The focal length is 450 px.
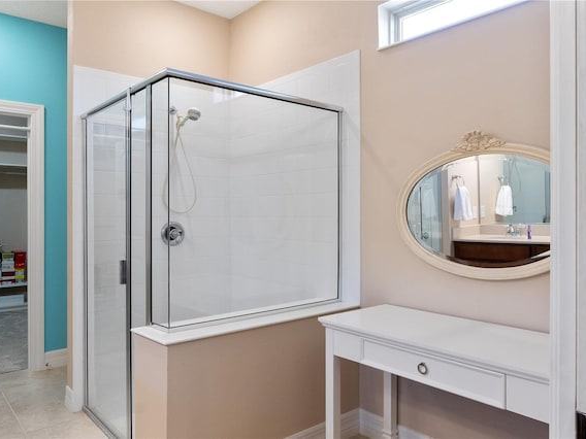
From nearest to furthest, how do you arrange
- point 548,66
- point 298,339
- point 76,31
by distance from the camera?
1. point 548,66
2. point 298,339
3. point 76,31

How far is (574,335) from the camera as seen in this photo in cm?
64

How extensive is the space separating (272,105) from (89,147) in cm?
119

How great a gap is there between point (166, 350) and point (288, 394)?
72 centimetres

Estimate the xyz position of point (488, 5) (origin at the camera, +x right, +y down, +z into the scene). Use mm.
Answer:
(941, -1030, 2149)

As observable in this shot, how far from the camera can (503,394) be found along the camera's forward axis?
4.92 feet

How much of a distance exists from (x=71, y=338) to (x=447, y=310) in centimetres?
227

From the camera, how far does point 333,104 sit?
271 centimetres

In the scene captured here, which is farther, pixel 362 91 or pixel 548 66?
pixel 362 91

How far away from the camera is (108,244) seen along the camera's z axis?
8.73 ft

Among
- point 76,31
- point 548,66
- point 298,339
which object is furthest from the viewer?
point 76,31

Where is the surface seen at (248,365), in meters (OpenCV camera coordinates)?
(-0.21, 0.70, 2.13)

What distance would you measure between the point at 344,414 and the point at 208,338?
0.99m

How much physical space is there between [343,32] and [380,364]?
6.22 ft

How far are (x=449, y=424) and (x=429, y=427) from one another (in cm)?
12

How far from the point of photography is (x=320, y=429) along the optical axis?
239 centimetres

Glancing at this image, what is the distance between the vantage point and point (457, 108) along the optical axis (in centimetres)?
211

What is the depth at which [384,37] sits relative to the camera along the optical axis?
2.48 meters

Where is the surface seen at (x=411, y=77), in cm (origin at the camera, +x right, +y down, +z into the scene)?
(61, -73, 231)

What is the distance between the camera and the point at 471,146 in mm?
2045

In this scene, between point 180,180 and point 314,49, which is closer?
point 180,180

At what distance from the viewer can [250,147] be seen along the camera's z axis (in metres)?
2.92

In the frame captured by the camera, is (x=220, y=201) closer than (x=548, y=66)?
No
